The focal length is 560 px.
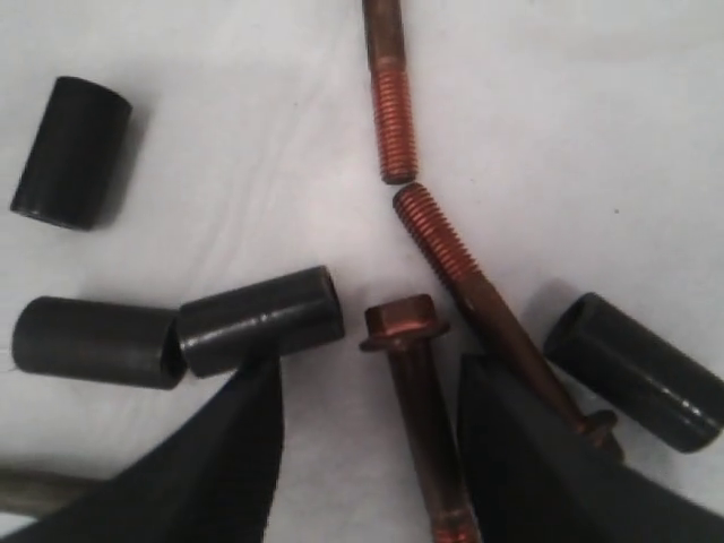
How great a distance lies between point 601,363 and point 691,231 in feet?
0.179

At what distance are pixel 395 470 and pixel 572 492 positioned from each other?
0.269 ft

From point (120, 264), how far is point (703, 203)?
0.523 ft

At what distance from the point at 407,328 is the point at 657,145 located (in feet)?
0.297

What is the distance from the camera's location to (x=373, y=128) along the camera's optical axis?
0.523ft

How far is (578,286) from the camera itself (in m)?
0.150

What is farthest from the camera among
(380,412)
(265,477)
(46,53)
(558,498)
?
(46,53)

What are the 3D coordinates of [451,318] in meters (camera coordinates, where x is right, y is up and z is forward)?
(0.023, -0.019, 0.146)

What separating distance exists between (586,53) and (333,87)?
0.073m

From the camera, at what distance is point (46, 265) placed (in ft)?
0.512

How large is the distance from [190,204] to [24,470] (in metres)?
0.080

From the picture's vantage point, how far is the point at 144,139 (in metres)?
0.162

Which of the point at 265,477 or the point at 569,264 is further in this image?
the point at 569,264

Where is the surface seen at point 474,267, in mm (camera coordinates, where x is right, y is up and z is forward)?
(28, -5, 138)

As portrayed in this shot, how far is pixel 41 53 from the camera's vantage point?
0.168 metres

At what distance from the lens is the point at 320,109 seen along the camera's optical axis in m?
0.162

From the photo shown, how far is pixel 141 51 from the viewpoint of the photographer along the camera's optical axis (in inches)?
6.58

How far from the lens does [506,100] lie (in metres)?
0.160

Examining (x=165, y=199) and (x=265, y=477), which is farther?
(x=165, y=199)

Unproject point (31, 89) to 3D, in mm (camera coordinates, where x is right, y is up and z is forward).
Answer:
(-98, 46, 166)

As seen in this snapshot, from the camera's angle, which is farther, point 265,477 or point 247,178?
point 247,178

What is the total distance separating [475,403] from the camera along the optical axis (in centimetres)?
10.2

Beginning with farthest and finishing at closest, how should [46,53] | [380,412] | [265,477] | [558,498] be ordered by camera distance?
1. [46,53]
2. [380,412]
3. [265,477]
4. [558,498]
